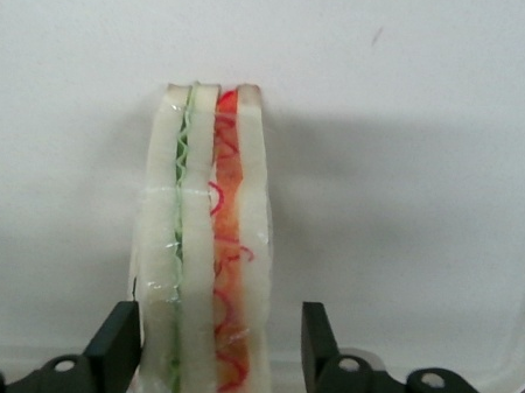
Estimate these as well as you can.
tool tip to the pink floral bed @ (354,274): no pink floral bed in this image
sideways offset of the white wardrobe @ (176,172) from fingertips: no white wardrobe in view
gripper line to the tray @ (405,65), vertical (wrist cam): up 0.096 meters
